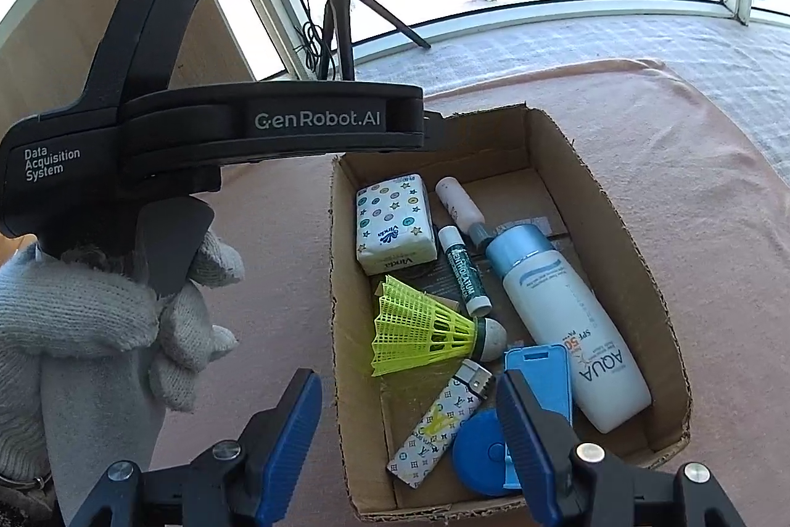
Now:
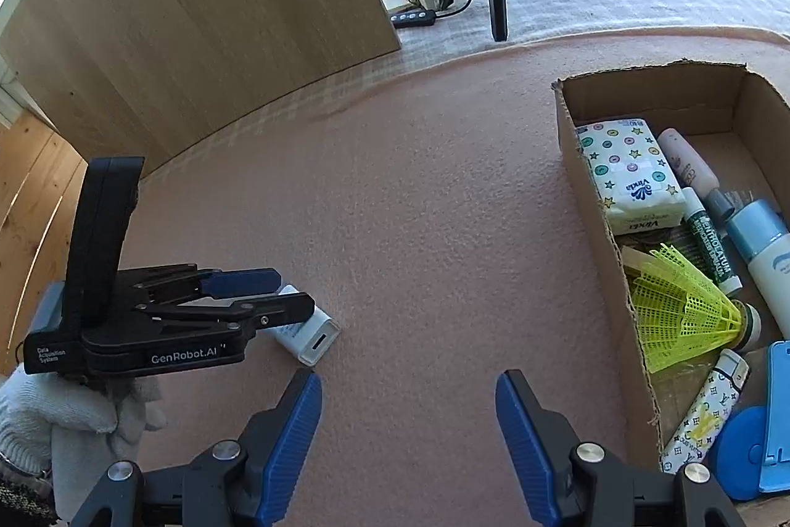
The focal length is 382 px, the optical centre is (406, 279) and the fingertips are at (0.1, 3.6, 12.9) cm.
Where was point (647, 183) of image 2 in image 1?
[396, 228]
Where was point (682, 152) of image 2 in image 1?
[451, 197]
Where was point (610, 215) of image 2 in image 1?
[362, 258]
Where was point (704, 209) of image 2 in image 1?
[461, 242]
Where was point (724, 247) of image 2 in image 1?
[476, 273]
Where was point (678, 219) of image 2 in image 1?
[432, 254]
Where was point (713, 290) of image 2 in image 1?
[428, 308]
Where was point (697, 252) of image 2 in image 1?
[454, 280]
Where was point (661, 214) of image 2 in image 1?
[409, 252]
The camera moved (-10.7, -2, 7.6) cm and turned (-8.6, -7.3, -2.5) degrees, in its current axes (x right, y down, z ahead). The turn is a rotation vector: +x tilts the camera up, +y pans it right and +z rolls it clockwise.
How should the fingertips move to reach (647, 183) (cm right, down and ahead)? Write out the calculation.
In image 1: (396, 228)
Lens distortion: too large to triangulate
Depth: about 17.7 cm
Right of the camera: about 13.4 cm
Down from the camera: about -5.3 cm
Offset = (right, down, depth) - fingertips = (13.4, -5.3, 17.7) - (0.1, 3.6, 12.9) = (13.3, -8.9, 4.8) cm
Between the fingers? no
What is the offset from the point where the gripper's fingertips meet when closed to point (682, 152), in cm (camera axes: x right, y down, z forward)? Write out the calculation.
In image 1: (451, 197)
Lens distortion: too large to triangulate
Depth: about 18.9 cm
Right of the camera: about 17.8 cm
Down from the camera: about -8.2 cm
Offset = (right, down, depth) - fingertips = (17.8, -8.2, 18.9) - (0.1, 3.6, 12.9) = (17.7, -11.8, 6.0) cm
Between the fingers? no
